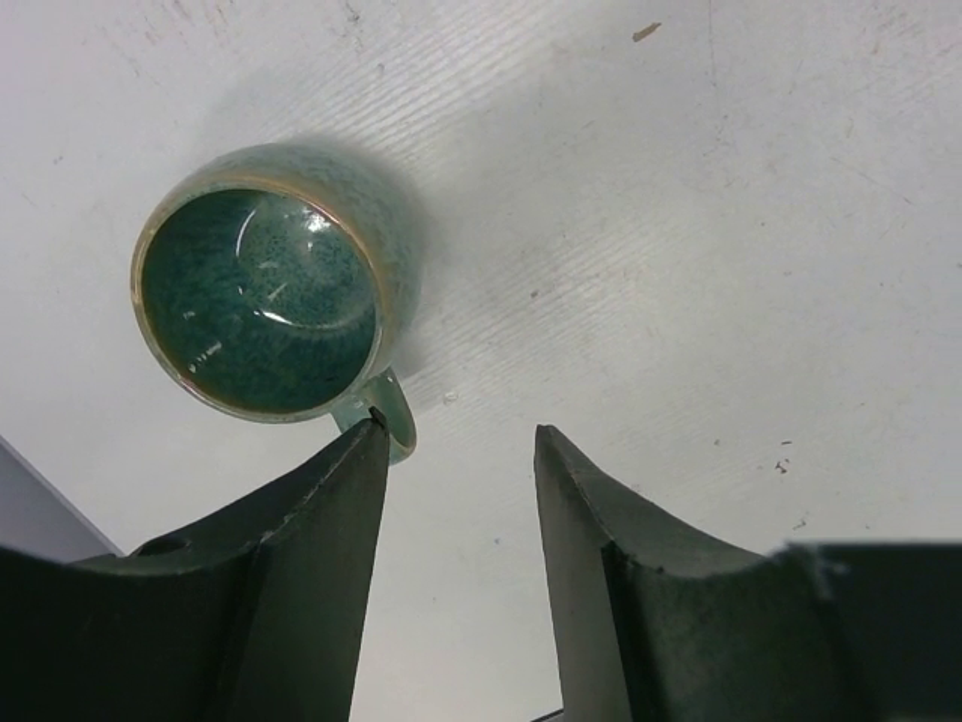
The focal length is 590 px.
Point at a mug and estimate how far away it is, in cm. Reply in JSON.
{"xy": [275, 271], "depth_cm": 28.0}
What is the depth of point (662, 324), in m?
0.299
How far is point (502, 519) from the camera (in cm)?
34.6
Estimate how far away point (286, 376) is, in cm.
26.7
